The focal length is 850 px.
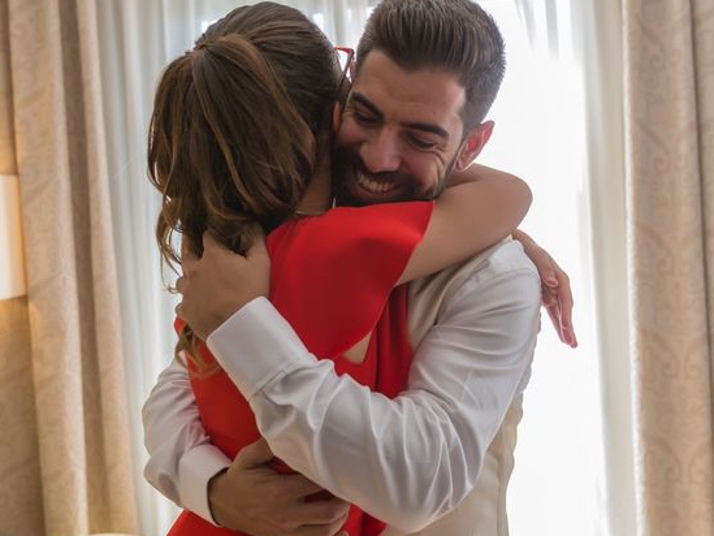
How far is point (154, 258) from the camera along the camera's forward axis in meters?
2.85

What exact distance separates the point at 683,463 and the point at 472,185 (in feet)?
6.41

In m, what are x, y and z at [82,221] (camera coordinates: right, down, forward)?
(-0.90, -0.15, 2.78)

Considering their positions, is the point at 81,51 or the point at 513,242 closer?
the point at 513,242

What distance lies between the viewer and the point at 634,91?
102 inches

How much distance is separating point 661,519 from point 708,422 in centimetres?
34

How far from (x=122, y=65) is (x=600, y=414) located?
1.95 metres

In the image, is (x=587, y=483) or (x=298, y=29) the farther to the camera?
(x=587, y=483)

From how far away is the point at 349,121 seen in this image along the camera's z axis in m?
0.97

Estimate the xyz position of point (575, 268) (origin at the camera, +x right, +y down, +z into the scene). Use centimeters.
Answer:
(72, 0, 282)

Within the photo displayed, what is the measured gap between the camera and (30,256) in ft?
8.79

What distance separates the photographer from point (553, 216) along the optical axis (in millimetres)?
2802

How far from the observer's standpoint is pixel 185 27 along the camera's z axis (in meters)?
2.80

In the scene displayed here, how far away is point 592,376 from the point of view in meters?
2.84

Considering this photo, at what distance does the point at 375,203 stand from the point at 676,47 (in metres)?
1.92

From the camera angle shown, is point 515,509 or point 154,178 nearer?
point 154,178

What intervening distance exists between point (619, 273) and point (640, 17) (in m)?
0.80

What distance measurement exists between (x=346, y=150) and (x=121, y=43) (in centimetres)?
208

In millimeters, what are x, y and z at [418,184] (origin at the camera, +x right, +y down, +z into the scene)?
(71, -97, 985)

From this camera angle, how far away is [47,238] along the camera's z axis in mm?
2671

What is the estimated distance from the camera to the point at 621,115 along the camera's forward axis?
2.75 metres
